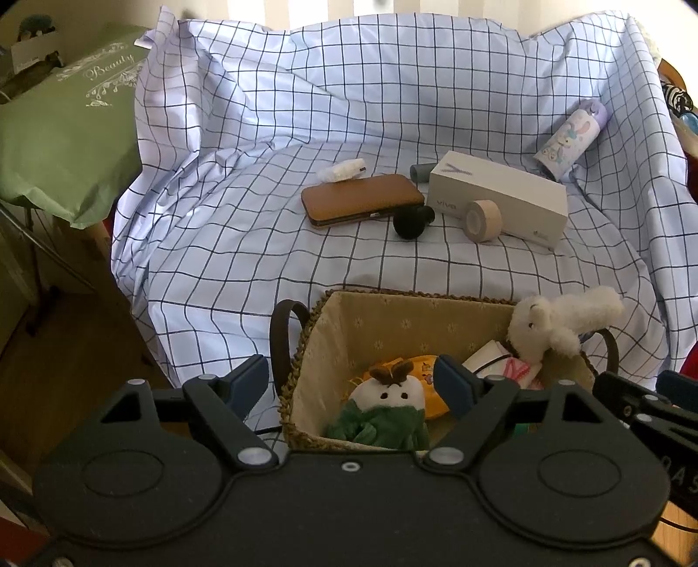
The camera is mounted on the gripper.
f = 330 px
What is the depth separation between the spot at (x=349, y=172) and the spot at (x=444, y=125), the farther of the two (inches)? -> The spot at (x=444, y=125) is 5.1 in farther back.
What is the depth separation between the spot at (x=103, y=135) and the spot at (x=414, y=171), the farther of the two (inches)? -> The spot at (x=414, y=171) is 6.4 in farther back.
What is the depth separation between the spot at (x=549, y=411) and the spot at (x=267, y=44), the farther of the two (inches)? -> The spot at (x=267, y=44) is 16.3 in farther back.
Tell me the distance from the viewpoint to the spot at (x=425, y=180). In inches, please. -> Somewhere near 18.2 in.
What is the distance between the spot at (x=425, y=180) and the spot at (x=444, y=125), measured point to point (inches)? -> ~7.0 in
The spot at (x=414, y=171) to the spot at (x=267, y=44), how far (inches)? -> Around 15.3 in.
